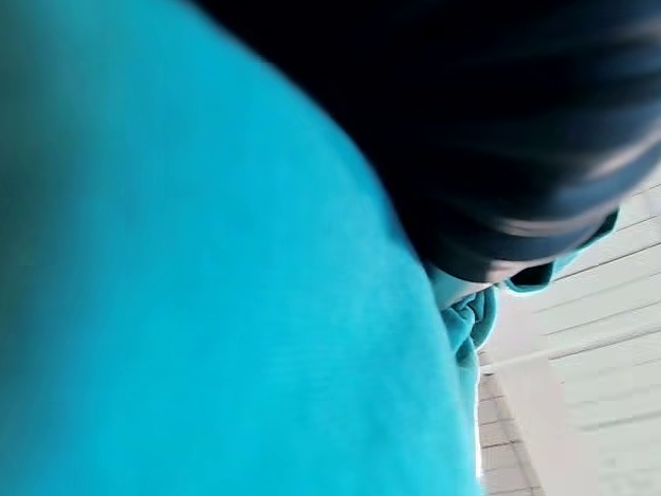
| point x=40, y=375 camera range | 4.0 centimetres. |
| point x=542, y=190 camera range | 6.1 centimetres. |
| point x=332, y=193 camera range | 6.6 centimetres. |
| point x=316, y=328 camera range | 5.8 centimetres. |
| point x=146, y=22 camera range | 5.6 centimetres. |
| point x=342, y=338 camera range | 6.0 centimetres. |
